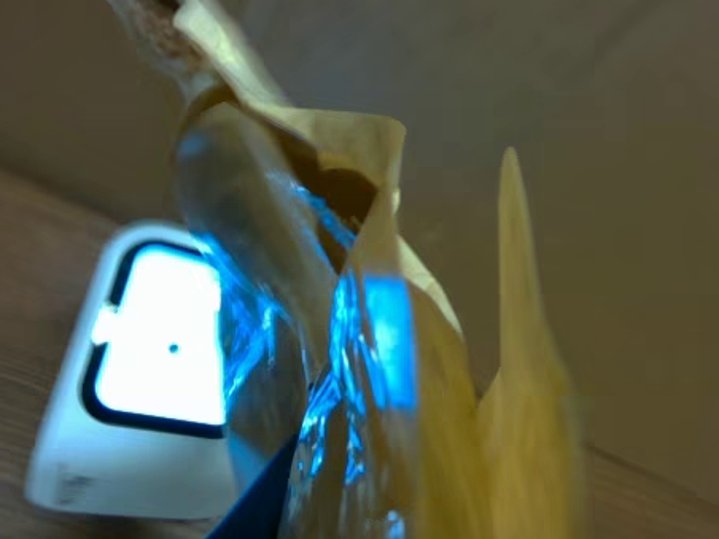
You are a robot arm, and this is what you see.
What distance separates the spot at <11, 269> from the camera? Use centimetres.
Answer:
I'd estimate 27.3cm.
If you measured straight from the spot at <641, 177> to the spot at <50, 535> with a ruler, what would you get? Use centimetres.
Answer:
~31.1cm
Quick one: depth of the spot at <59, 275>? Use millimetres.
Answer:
It's about 283mm away.
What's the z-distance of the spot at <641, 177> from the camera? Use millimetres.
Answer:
It's 243mm away.
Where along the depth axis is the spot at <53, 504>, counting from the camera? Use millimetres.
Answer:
About 214mm from the camera.
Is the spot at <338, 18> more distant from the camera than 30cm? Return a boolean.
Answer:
false
